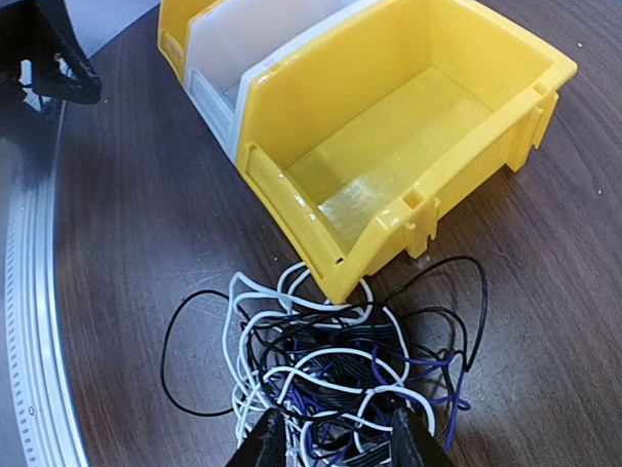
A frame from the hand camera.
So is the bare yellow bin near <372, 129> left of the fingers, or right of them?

From the hand's current position, the bare yellow bin near <372, 129> is to the right.

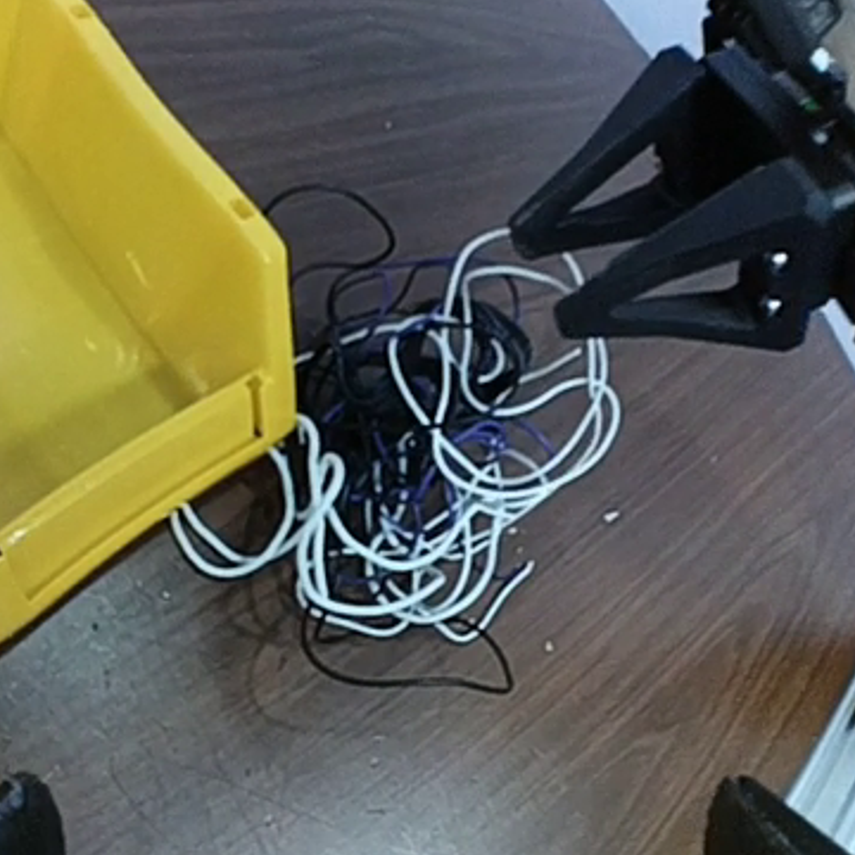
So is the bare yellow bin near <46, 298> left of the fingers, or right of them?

From the hand's current position, the bare yellow bin near <46, 298> is to the left.

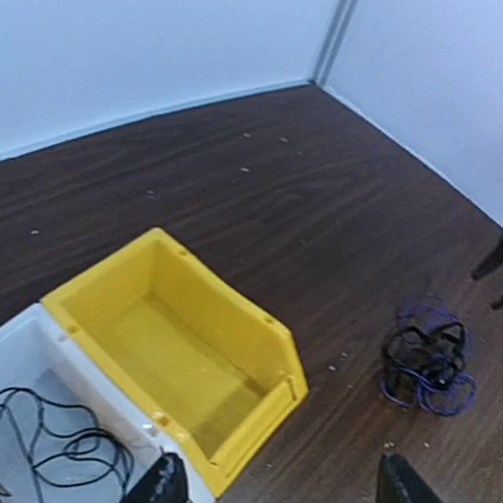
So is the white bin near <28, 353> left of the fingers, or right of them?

From the hand's current position, the white bin near <28, 353> is to the left.

